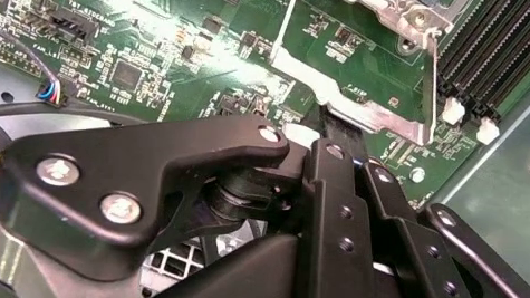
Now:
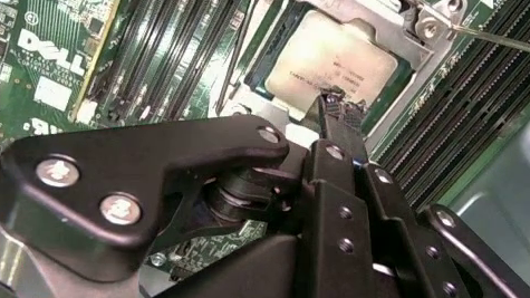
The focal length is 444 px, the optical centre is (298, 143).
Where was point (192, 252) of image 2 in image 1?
hidden
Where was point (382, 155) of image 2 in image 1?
[474, 13]
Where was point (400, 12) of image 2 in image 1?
out of view
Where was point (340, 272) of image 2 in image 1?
on the gripper
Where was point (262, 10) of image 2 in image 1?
out of view
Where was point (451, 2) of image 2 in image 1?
out of view
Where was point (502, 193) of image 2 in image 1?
out of view
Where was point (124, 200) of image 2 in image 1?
on the gripper
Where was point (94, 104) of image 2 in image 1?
out of view
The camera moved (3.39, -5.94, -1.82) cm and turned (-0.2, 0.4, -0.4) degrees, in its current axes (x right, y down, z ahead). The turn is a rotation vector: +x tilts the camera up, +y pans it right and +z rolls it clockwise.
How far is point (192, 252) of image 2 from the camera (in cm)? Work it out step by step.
In image 1: hidden, so can't triangulate
Depth by eye: about 23.2 cm
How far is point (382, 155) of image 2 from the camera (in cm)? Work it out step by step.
In image 1: (474, 13)
Lens distortion: small
Without the rotation = (474, 13) rotated by (0.2, -0.4, 0.4) degrees = (472, 13)
Shift in y = 13 - 155 = -142 px
Pixels from centre = 13 - 143 = -130 px
Depth = (focal length * move down - pixels from centre * move ahead) / shift = (444 * (-5.94) - (-130) * (-1.82)) / (-142) = (-2637.36 - 236.6) / (-142) = -2873.96 / (-142) = 20.2 cm
